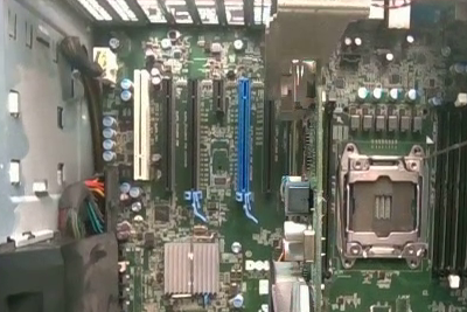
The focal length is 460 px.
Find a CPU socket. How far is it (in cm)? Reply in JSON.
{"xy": [382, 194], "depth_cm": 38.1}
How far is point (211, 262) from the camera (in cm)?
37.8
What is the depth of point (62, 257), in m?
0.264
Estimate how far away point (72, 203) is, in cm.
31.0
